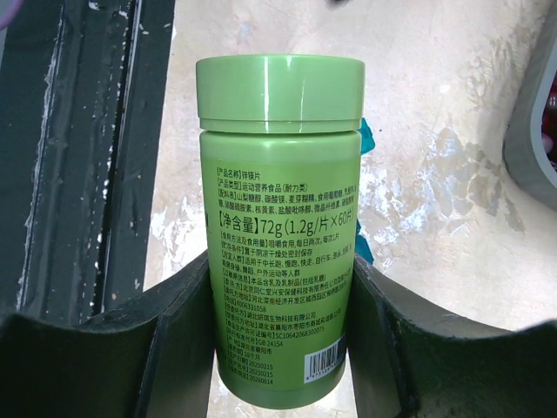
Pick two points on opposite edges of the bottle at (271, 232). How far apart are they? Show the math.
True size ≈ 4.5 cm
Endpoints: (206, 232), (354, 232)
Size in pixels = 354 - 206 = 148 px
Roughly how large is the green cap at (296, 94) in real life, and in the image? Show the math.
True size ≈ 4.5 cm
Endpoints: (197, 94), (363, 94)
Size in pixels = 363 - 197 = 166 px
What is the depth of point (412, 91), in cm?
32.0
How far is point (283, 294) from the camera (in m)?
0.10
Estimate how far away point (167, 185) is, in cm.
31.0
